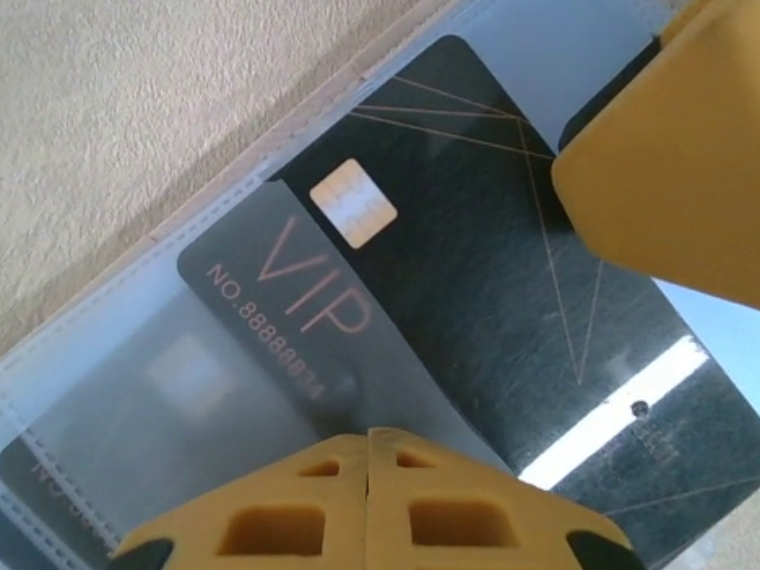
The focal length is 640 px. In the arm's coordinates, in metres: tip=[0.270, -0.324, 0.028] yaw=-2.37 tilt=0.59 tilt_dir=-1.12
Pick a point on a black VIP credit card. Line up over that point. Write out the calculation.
Black VIP credit card: pixel (557, 349)
Where the gripper would land: (348, 440)
Error right in the image ≈ 0.029 m
Error up in the image ≈ 0.016 m
Image right, in the arm's axes = (cos(yaw), sin(yaw)) = (cos(-2.37), sin(-2.37)) = (-0.717, -0.697)
Image up, in the arm's axes = (-sin(yaw), cos(yaw)) = (0.697, -0.717)
Move = error right · image right + error up · image up = 0.029 · (-0.717, -0.697) + 0.016 · (0.697, -0.717) = (-0.010, -0.032) m
New position = tip + move = (0.270, -0.324) + (-0.010, -0.032) = (0.260, -0.356) m
Distance to move = √((-0.010)² + (-0.032)²) = 0.034 m
Lined up before moving (within 0.02 m)? 0.034 ≥ 0.02, so no
